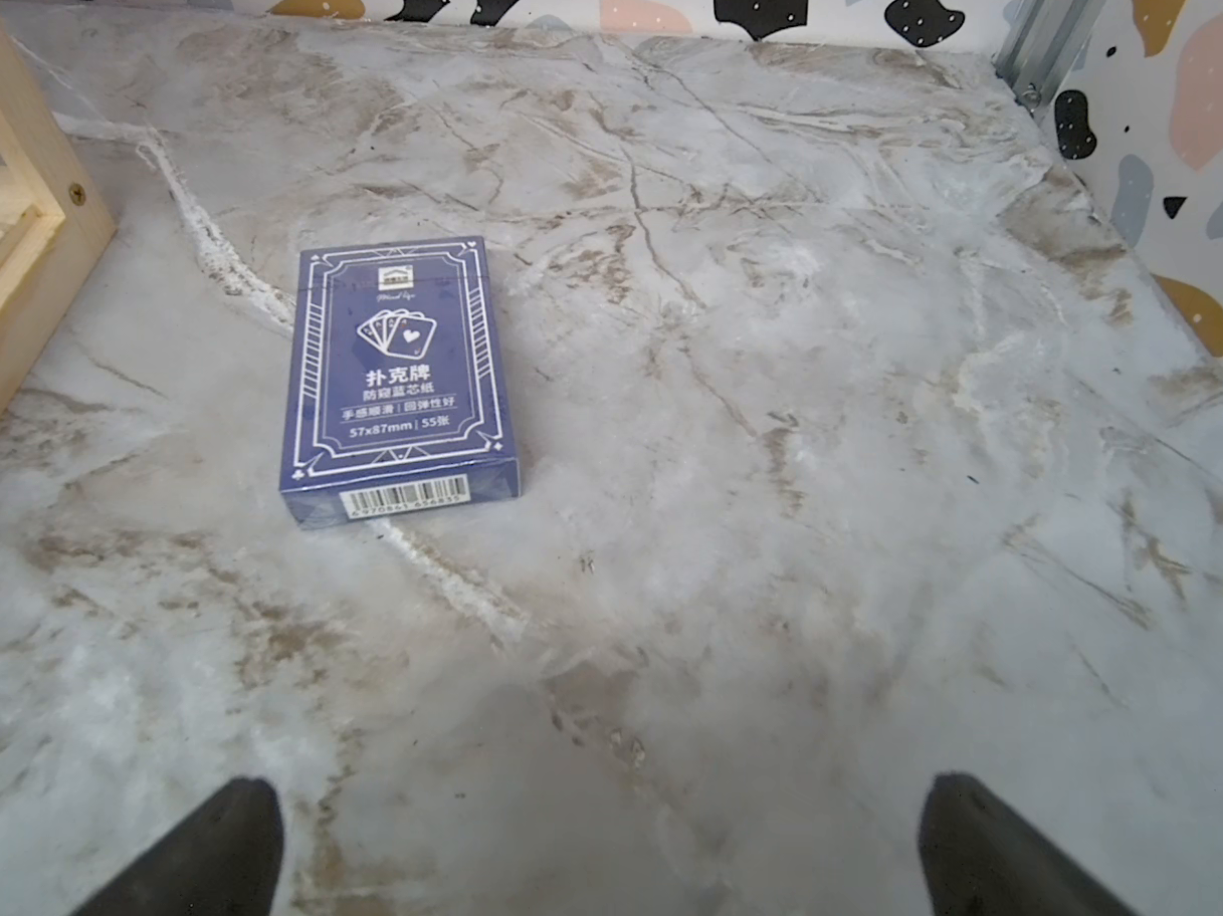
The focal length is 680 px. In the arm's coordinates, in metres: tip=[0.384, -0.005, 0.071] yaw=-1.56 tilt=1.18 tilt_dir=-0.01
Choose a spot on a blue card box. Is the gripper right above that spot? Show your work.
Blue card box: pixel (401, 379)
Spot straight below the gripper: (593, 886)
Error right in the picture ~ -0.057 m
Error up in the picture ~ 0.108 m
Picture right, in the arm's axes = (cos(yaw), sin(yaw)) = (cos(-1.56), sin(-1.56)) = (0.011, -1.000)
Picture up, in the arm's axes = (-sin(yaw), cos(yaw)) = (1.000, 0.011)
Move = error right * picture right + error up * picture up = -0.057 * (0.011, -1.000) + 0.108 * (1.000, 0.011) = (0.107, 0.058) m
Target = tip + move = (0.384, -0.005) + (0.107, 0.058) = (0.491, 0.053) m
Length of the move = sqrt(0.107**2 + 0.058**2) = 0.122 m
Lined up (within 0.02 m)? 0.122 >= 0.02, so no
